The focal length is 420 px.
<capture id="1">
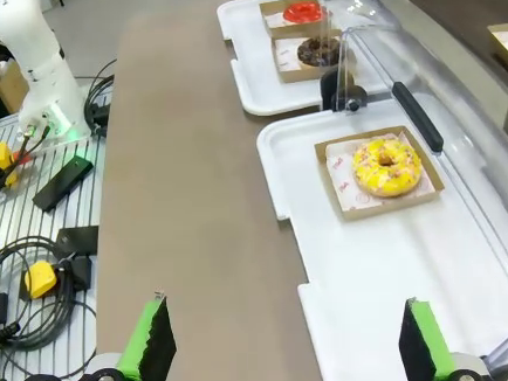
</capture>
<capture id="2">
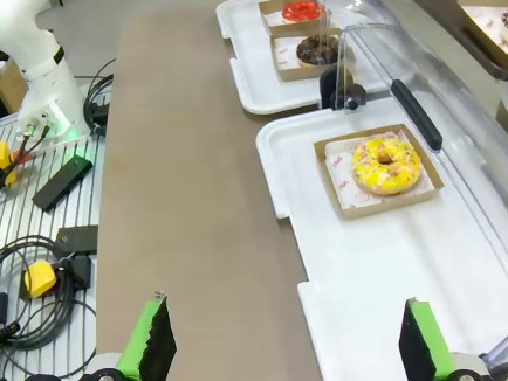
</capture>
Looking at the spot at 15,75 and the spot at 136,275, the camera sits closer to the spot at 136,275.
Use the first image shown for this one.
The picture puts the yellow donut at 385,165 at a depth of 22 inches.
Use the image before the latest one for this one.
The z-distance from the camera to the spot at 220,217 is 23 inches.
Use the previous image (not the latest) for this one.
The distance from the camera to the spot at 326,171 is 23 inches.
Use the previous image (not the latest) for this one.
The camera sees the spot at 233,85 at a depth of 31 inches.
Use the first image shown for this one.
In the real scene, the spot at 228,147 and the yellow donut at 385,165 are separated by 10 inches, point to point.
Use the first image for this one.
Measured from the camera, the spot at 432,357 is 4 inches away.
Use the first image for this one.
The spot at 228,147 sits 26 inches from the camera.
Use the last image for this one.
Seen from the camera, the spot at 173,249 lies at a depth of 22 inches.
